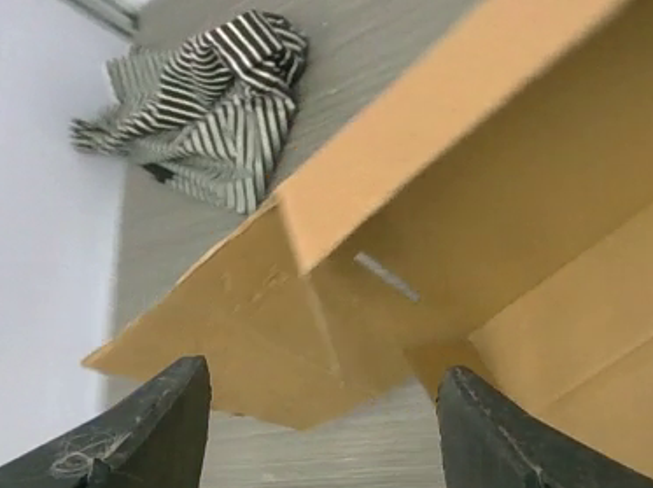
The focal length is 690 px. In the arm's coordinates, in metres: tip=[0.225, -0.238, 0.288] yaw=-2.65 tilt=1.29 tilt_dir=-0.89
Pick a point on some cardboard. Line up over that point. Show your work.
Cardboard: pixel (611, 203)
Going straight down, the gripper lands at: (603, 475)
Error right in the image ≈ 0.030 m
Error up in the image ≈ 0.135 m
Image right, in the arm's axes = (cos(yaw), sin(yaw)) = (cos(-2.65), sin(-2.65)) = (-0.882, -0.472)
Image up, in the arm's axes = (-sin(yaw), cos(yaw)) = (0.472, -0.882)
Move = error right · image right + error up · image up = 0.030 · (-0.882, -0.472) + 0.135 · (0.472, -0.882) = (0.037, -0.133) m
Target = tip + move = (0.225, -0.238) + (0.037, -0.133) = (0.262, -0.371) m
Length of the move = √(0.037² + (-0.133)²) = 0.138 m
Lined up to begin with (within 0.02 m)? 0.138 ≥ 0.02, so no
